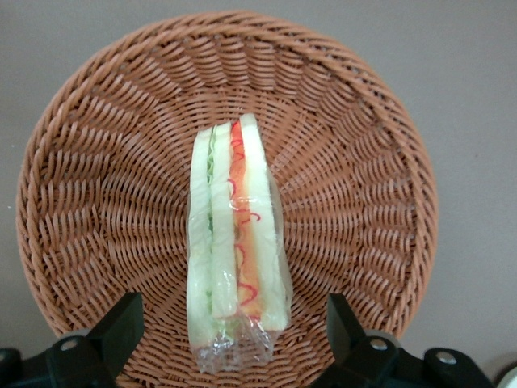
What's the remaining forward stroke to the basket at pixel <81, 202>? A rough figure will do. 0.09 metres
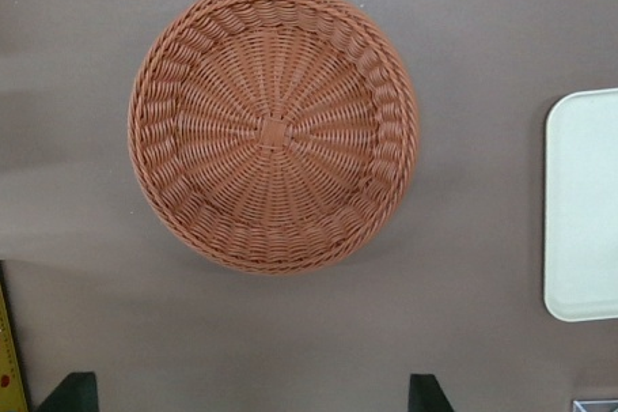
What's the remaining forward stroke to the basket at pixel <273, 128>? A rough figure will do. 0.43 metres
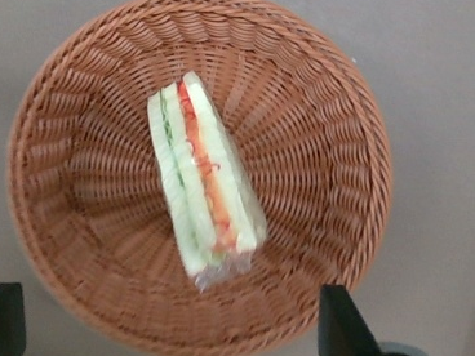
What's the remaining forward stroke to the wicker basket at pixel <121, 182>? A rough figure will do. 0.26 metres
